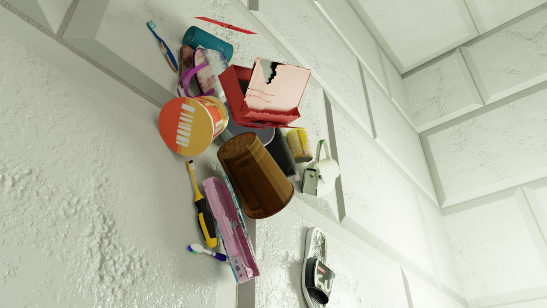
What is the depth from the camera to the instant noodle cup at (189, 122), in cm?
86.2
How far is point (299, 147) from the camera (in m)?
1.227
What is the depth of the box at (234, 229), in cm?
84.3
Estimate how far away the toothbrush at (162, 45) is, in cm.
93.9
